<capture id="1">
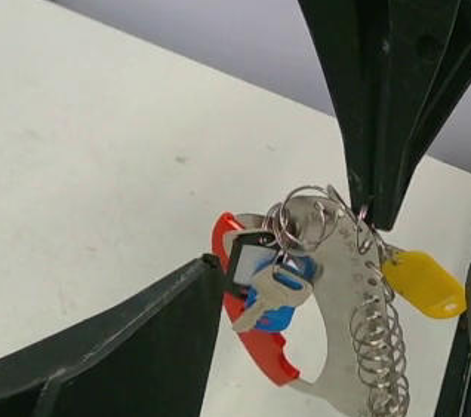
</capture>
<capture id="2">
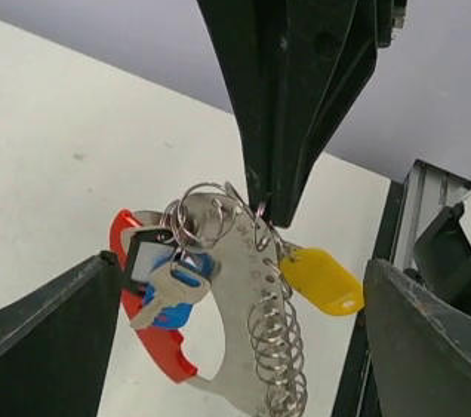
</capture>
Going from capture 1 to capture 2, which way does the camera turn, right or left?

right

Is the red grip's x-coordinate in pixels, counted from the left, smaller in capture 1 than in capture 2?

no

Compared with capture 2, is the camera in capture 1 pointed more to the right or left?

left

